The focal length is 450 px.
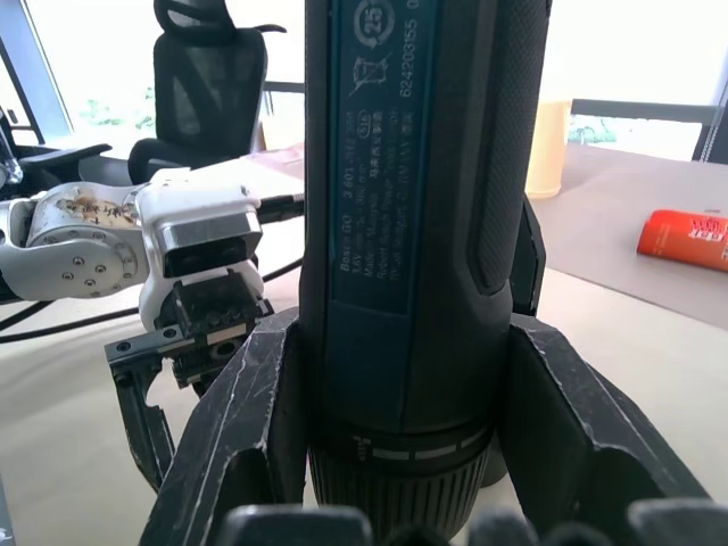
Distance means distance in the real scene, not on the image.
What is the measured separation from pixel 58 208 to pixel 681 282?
437mm

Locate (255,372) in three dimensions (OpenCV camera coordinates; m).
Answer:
(-0.017, 0.015, 0.067)

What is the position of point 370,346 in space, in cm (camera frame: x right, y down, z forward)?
(0.1, 1.2, 7.0)

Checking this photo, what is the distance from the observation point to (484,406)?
0.254ft

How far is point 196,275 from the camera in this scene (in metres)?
0.191

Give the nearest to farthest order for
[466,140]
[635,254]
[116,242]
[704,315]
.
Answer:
1. [466,140]
2. [116,242]
3. [704,315]
4. [635,254]

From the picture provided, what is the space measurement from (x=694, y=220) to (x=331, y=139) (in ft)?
1.445

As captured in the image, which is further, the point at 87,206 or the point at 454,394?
the point at 87,206

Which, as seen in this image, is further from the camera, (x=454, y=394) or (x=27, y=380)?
(x=27, y=380)

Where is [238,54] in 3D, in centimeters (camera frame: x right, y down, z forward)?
(-34.6, -59.5, 121.1)

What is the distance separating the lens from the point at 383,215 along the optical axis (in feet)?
0.210

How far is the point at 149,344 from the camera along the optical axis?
0.177m

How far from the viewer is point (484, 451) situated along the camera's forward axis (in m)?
0.083

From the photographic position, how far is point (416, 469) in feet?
0.250

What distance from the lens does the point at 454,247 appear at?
64 mm

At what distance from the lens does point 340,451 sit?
0.079 meters

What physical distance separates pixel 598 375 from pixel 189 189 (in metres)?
0.168

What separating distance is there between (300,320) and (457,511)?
48mm

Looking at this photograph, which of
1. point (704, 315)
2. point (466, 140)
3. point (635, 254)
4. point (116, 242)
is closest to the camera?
point (466, 140)

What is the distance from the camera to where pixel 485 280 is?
0.067m

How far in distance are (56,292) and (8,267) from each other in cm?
2.5
